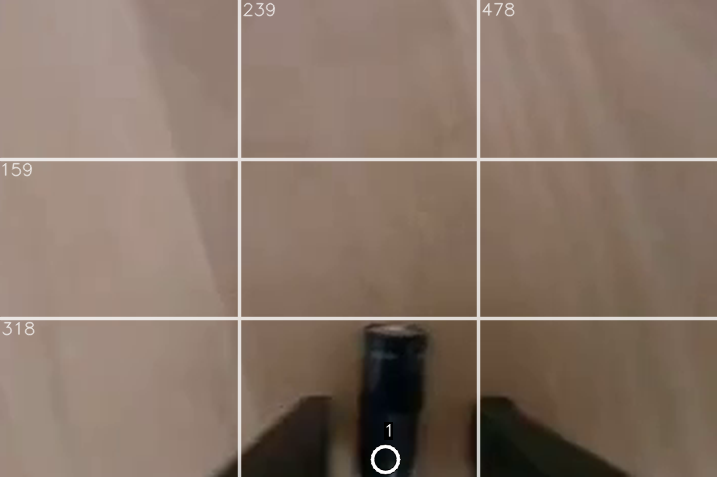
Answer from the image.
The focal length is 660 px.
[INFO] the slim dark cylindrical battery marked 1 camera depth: 9 centimeters
